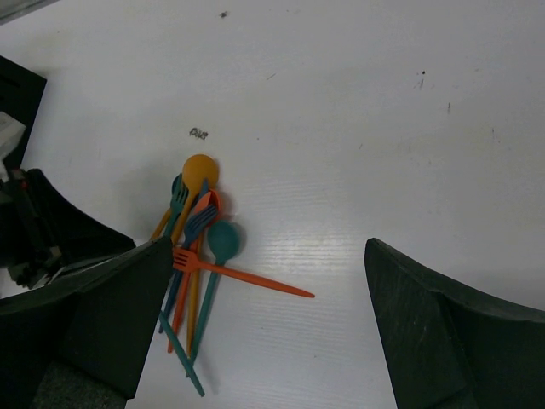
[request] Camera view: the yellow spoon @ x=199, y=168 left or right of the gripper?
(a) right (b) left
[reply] b
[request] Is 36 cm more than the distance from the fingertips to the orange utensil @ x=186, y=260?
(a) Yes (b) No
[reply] a
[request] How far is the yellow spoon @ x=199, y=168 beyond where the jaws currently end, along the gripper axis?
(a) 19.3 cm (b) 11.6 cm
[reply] a
